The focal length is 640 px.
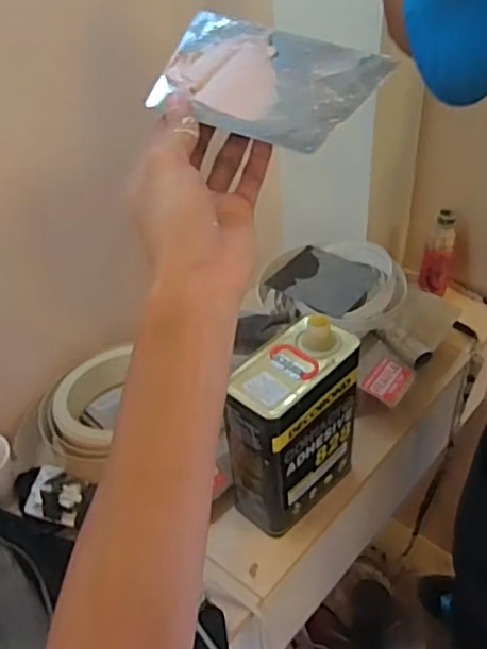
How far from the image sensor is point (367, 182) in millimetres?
1048

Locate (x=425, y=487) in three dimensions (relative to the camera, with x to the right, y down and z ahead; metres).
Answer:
(0.403, 0.358, 1.363)

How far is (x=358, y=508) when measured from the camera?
1.02 metres

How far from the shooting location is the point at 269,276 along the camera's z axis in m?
1.01

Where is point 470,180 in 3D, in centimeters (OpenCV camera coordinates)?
(39.5, -24.7, 109.6)

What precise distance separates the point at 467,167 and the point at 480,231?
0.12 metres

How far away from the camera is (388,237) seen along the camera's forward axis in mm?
1180

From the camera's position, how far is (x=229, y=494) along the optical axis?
86.2 centimetres

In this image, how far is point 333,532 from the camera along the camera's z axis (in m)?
0.99

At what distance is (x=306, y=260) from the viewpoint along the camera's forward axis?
1.03m

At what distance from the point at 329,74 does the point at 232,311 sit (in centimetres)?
16.7

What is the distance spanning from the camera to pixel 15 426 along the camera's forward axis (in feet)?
2.94

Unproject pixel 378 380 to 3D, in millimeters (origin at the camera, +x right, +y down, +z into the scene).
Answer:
(203, 86, 940)

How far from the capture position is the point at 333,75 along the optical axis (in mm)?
406
